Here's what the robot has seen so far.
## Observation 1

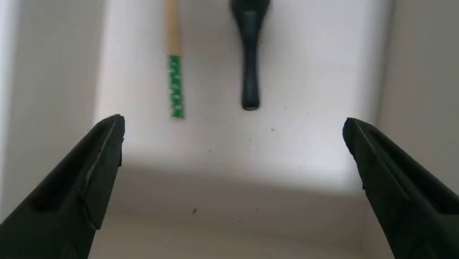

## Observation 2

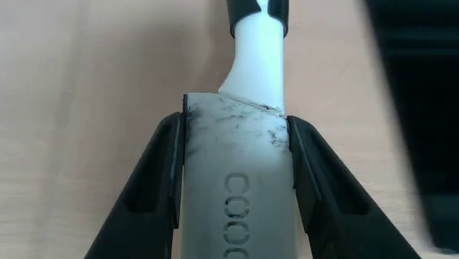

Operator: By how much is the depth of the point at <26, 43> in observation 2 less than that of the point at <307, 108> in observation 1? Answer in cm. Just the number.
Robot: 13.7
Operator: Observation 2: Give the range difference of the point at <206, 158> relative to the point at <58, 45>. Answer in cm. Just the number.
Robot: -9.2
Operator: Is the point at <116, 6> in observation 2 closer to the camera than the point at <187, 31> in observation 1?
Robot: Yes.
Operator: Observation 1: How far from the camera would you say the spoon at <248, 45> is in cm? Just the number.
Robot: 33.2
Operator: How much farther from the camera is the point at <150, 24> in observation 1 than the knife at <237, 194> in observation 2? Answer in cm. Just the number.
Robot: 23.5
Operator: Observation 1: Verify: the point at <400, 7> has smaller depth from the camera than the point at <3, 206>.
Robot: No.
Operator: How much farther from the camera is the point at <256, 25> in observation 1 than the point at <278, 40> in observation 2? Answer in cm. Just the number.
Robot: 17.7
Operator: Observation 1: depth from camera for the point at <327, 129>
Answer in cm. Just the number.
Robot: 34.8
